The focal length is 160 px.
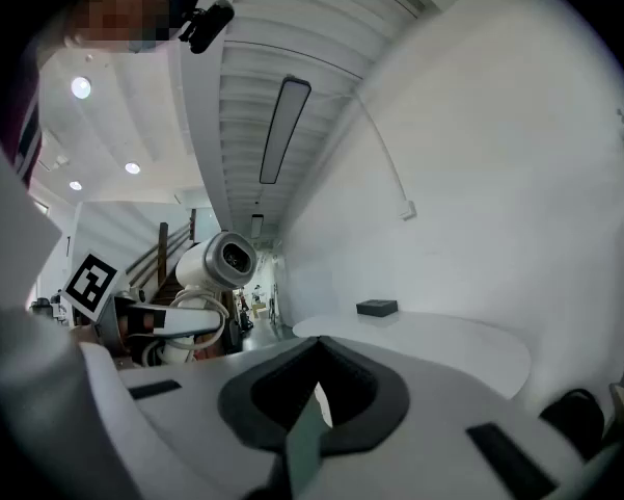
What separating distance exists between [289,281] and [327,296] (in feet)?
5.18

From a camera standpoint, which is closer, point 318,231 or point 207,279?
point 207,279

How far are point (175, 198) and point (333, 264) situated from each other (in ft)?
18.02

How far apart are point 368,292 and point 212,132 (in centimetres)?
202.5

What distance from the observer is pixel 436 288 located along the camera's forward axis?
0.66 m

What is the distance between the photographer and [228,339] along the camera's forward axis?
219.6 centimetres

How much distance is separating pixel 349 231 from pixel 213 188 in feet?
6.23

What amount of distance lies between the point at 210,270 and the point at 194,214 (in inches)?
239.44

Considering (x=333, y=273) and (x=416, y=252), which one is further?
(x=333, y=273)

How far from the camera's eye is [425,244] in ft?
2.38

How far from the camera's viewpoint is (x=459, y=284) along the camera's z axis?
55.3cm

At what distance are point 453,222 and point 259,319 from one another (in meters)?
5.12

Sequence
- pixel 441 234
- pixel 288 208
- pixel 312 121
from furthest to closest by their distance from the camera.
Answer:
pixel 288 208, pixel 312 121, pixel 441 234

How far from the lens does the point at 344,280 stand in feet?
4.70

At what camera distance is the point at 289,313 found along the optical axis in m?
3.34

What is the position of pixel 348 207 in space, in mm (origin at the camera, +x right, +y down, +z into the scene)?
(316, -375, 1332)

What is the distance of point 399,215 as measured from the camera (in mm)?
828

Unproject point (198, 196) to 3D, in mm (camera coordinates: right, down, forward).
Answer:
(-3860, -1828, 4607)

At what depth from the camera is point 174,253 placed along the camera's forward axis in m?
3.31

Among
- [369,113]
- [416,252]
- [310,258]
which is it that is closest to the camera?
[416,252]

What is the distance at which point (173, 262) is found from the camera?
315.3 centimetres

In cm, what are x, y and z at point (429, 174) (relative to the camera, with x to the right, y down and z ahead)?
(61.1, -40.6, 66.4)

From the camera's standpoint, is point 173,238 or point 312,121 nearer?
point 312,121
